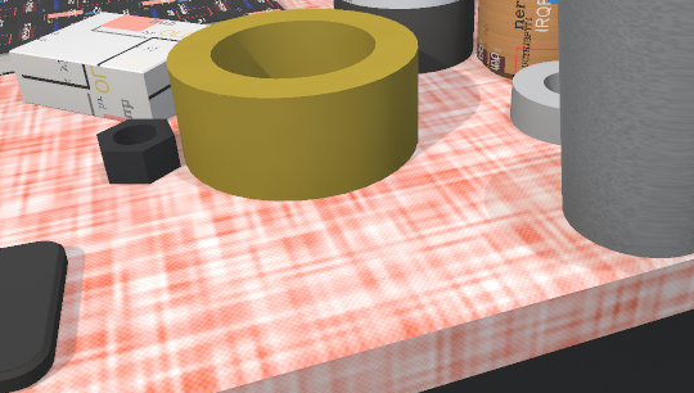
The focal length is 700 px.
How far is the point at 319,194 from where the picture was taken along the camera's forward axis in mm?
297

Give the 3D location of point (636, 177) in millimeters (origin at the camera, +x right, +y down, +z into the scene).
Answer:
(99, -6, 234)

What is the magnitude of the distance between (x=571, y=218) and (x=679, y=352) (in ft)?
2.870

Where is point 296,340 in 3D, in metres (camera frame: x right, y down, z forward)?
(-0.016, 0.046, 0.228)

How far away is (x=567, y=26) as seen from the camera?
22.9 cm

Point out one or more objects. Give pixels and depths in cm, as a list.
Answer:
- cup (672, 64): 20.5 cm
- book (41, 12): 49.9 cm
- nut (139, 157): 30.8 cm

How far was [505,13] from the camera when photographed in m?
0.372

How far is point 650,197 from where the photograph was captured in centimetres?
23.6

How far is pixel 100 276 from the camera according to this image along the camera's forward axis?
262 millimetres

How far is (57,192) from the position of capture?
31.5cm

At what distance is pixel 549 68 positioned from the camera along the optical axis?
0.358 m

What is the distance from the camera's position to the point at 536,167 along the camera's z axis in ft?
1.020
